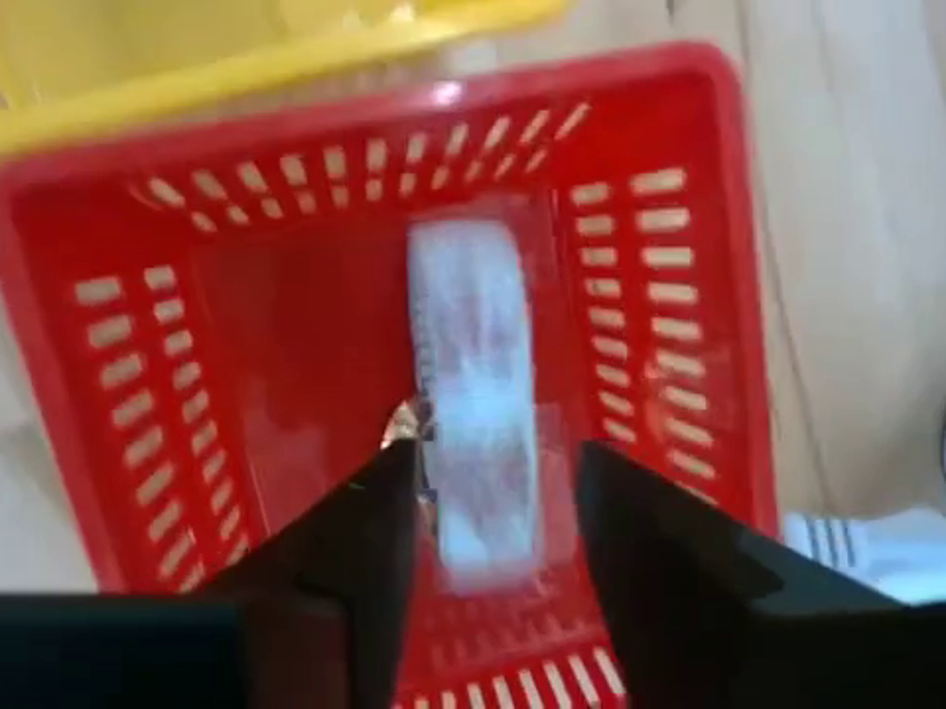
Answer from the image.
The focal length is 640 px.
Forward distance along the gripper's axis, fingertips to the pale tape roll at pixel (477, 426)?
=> 1.4 cm more.
